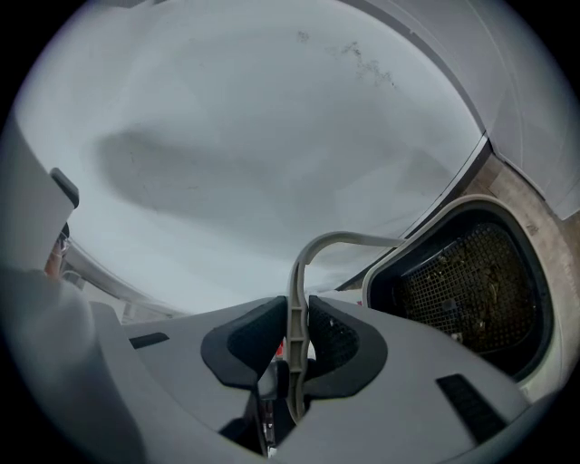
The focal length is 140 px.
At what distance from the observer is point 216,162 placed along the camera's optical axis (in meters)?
0.204

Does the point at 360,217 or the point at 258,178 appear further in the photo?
the point at 360,217

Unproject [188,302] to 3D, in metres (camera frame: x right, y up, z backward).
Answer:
(-0.830, -0.568, -0.865)

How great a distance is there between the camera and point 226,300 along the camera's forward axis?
0.870 metres

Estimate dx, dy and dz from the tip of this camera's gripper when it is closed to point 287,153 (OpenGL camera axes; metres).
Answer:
(-0.002, 0.180, -0.100)

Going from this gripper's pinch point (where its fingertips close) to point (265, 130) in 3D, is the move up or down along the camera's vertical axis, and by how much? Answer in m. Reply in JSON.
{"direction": "up", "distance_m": 0.204}

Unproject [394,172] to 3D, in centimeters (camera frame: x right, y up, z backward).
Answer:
(21.3, 12.2, -23.5)

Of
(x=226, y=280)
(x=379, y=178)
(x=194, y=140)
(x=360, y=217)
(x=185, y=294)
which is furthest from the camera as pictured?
(x=185, y=294)

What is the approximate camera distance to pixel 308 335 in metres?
0.093

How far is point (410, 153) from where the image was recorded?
199 mm

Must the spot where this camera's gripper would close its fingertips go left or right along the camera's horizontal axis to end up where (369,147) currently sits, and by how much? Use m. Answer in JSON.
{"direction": "right", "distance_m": 0.140}

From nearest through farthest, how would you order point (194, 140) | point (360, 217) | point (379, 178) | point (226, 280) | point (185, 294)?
point (194, 140) < point (379, 178) < point (360, 217) < point (226, 280) < point (185, 294)

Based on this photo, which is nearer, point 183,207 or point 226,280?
point 183,207

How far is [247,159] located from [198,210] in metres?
0.175

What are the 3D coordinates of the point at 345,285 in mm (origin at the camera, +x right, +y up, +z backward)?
(334, -342, -804)

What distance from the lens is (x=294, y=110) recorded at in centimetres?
15.6

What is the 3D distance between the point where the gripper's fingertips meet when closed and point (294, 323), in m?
0.024

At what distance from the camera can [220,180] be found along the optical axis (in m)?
0.233

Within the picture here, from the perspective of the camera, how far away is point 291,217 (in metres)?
0.320

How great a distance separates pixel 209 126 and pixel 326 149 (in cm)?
18.9

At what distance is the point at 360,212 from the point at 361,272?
0.464 m

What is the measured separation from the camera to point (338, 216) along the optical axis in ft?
1.078

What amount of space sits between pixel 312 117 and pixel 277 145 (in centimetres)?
6.7

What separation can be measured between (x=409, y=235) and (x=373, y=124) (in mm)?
410

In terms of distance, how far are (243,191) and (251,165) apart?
59mm

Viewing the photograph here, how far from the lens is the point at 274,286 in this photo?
68.8cm
